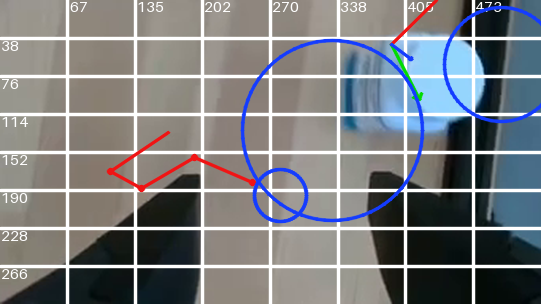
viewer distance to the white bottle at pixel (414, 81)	23.6 centimeters.
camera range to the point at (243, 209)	30.1 centimeters.
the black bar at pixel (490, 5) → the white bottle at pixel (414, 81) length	12.7 centimeters.
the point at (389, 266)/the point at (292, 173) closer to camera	The point at (389, 266).
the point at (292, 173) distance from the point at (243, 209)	3.6 centimeters.
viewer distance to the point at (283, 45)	30.4 centimeters.
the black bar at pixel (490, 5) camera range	32.2 centimeters.
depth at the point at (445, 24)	32.8 centimeters.
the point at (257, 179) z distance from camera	30.2 centimeters.
